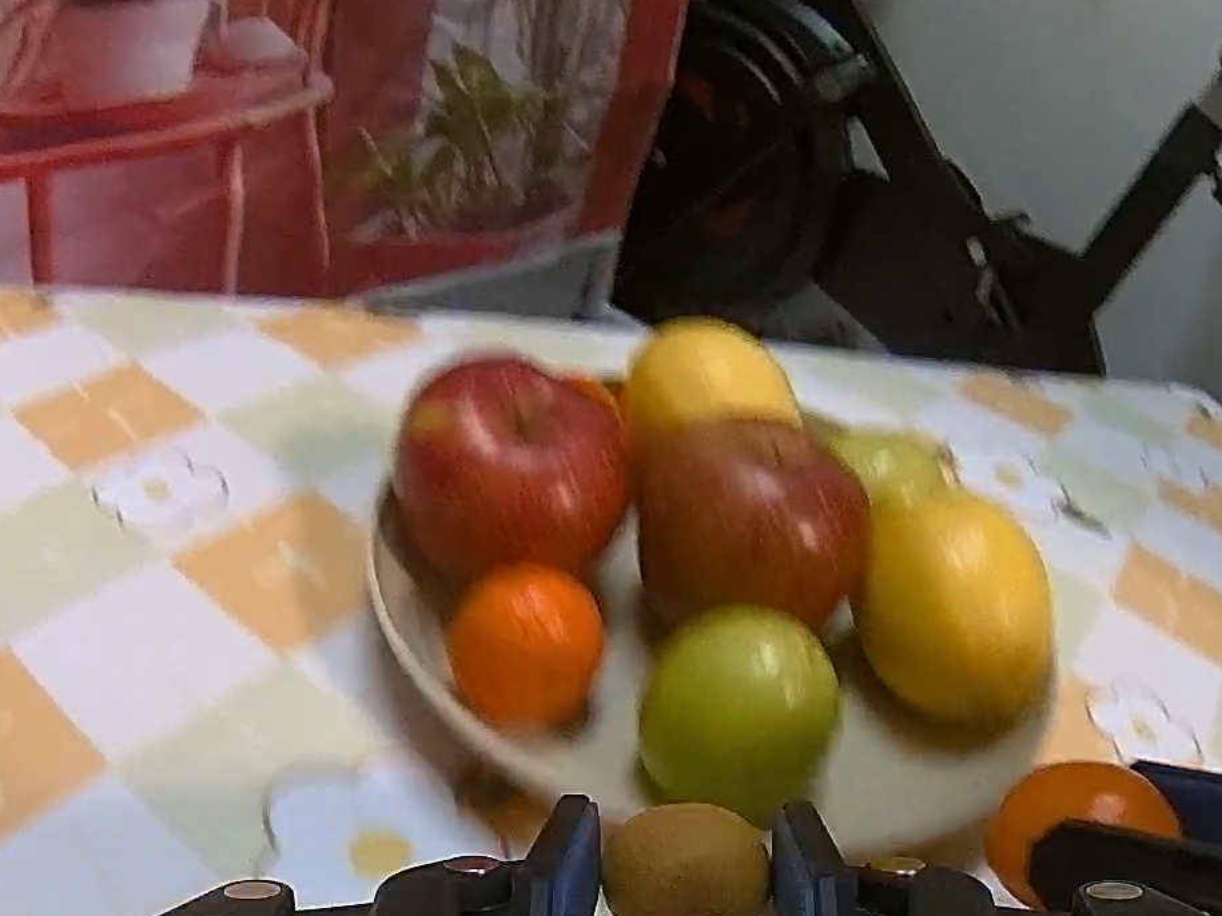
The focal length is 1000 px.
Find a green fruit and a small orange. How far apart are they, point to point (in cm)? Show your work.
Green fruit: pixel (740, 705), depth ≈ 21.2 cm
Small orange: pixel (525, 632), depth ≈ 22.5 cm
Offset in the image plane ≈ 5.0 cm
Depth offset = 22.5 − 21.2 = 1.3 cm
Straight-line distance = √(offset in the image plane² + depth offset²) = √(5.0² + 1.3²) = 5.2 cm
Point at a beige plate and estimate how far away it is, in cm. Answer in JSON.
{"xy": [903, 783], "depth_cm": 25.3}
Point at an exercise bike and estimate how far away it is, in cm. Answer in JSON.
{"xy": [755, 222], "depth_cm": 128.4}
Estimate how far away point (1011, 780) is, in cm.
23.2
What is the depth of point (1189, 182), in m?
0.941
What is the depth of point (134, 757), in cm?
20.9
